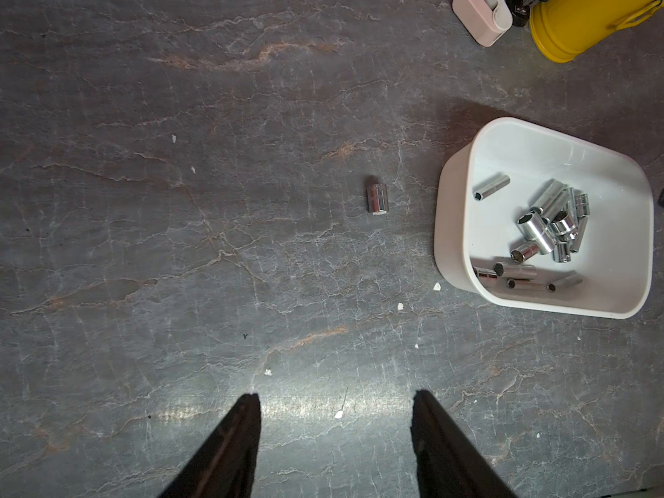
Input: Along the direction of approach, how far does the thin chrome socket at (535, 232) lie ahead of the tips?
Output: 23.1cm
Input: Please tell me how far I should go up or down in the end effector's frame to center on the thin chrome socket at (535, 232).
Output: down: 4.2cm
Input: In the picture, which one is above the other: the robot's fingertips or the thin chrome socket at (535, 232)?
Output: the thin chrome socket at (535, 232)
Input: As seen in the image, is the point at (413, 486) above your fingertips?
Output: no
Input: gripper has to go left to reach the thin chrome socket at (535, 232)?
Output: no
